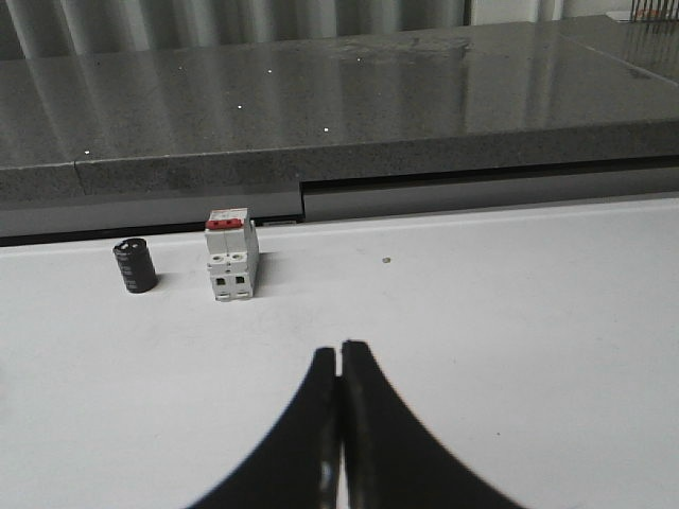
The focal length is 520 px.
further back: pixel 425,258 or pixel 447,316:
pixel 425,258
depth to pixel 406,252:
535 mm
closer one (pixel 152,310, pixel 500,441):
pixel 500,441
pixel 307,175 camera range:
555 mm
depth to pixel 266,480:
66 mm
